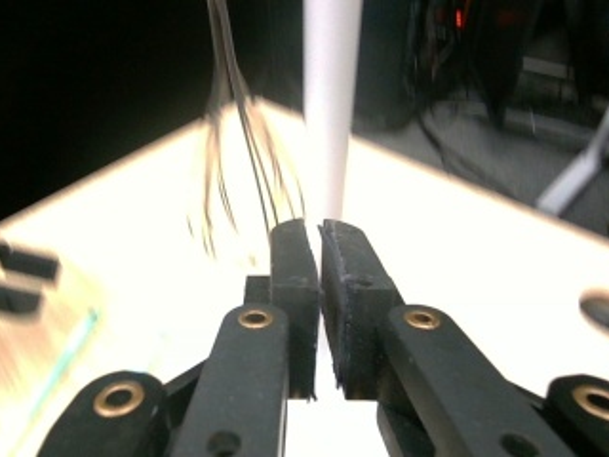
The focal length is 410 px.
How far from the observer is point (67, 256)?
437mm

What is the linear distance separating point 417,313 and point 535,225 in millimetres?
435

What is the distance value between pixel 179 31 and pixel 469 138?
1.176 metres

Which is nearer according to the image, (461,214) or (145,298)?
(145,298)

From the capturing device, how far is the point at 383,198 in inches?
19.07

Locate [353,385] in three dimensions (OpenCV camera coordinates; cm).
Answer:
(0.9, 3.0, 7.9)

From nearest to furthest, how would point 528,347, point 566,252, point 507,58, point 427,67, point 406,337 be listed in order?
point 406,337, point 528,347, point 566,252, point 507,58, point 427,67

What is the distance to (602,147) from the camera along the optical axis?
4.744ft

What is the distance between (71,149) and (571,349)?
1304mm

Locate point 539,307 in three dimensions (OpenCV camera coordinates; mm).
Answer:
(203, 69, 371)

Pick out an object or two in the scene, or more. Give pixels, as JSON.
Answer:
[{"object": "pole", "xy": [330, 105]}, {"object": "whisk wires", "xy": [246, 162]}]

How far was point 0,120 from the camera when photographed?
101.9cm

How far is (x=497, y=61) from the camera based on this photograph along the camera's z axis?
1686mm

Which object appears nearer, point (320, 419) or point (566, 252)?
point (320, 419)

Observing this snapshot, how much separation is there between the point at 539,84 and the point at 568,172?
0.761m

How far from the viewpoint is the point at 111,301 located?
39.0 centimetres

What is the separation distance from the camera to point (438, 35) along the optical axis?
1.768 m

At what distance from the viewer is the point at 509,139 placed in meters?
1.689
